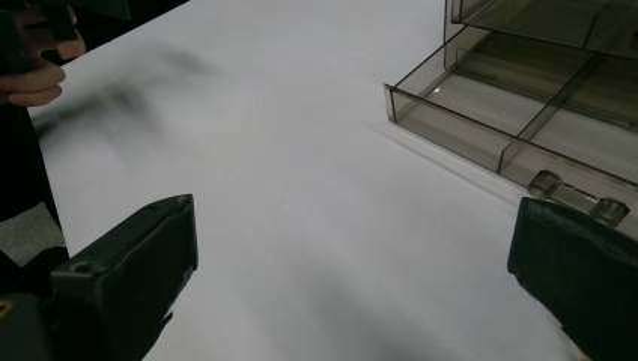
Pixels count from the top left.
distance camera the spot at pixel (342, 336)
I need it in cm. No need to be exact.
15 cm

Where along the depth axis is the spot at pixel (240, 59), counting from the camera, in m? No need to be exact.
0.34 m

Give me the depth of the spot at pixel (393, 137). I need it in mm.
215 mm

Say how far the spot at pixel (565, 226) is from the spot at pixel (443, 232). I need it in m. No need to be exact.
0.10 m

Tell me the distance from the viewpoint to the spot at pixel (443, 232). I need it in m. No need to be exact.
0.16 m

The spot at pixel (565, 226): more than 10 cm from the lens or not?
no

